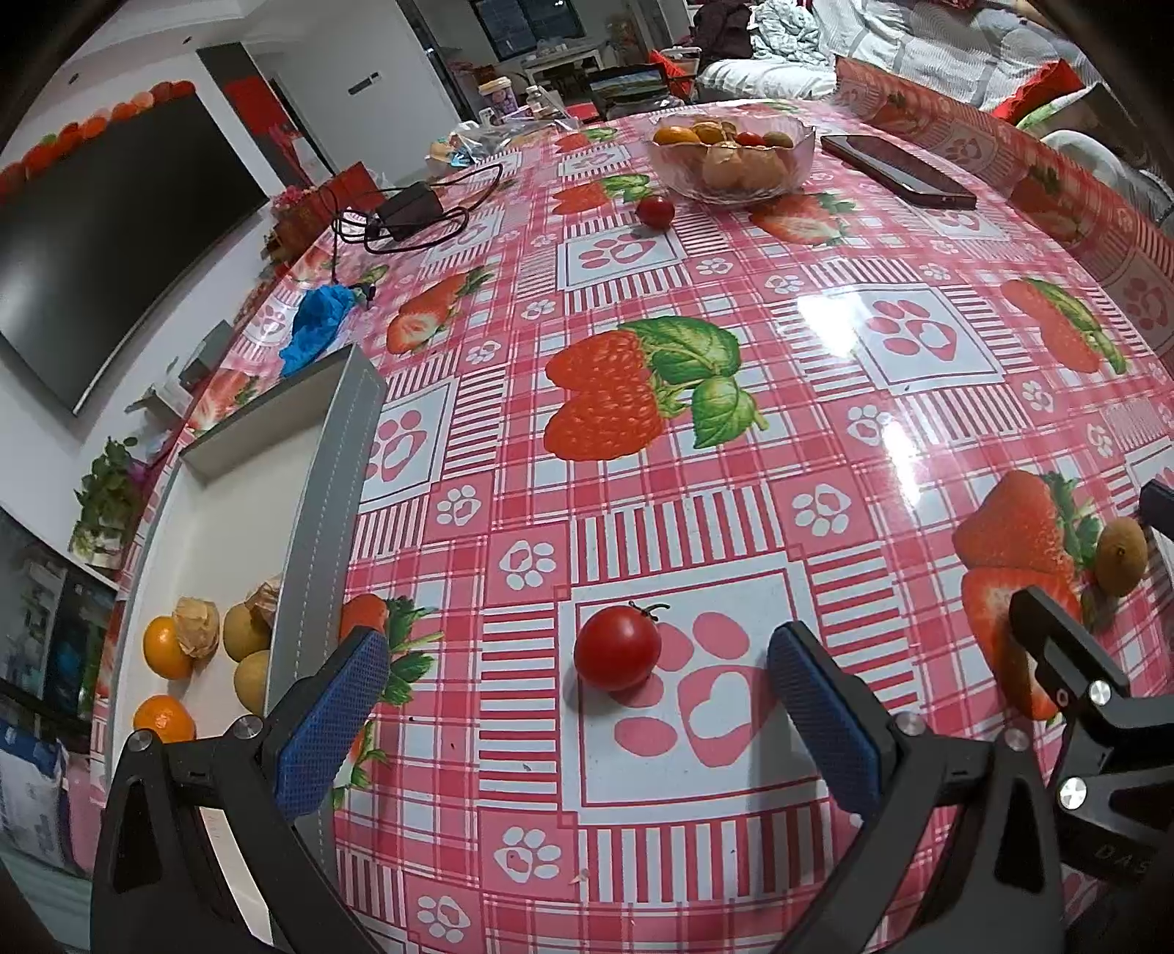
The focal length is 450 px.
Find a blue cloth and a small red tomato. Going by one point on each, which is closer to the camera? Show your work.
Blue cloth: pixel (323, 306), depth ≈ 31.5 cm
Small red tomato: pixel (617, 647), depth ≈ 10.7 cm
Comparison: 10.7 < 31.5
Closer to the camera: small red tomato
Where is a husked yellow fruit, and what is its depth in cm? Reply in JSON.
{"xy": [250, 674], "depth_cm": 13.1}
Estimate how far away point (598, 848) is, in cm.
9.5
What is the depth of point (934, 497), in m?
0.112
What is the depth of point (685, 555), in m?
0.133
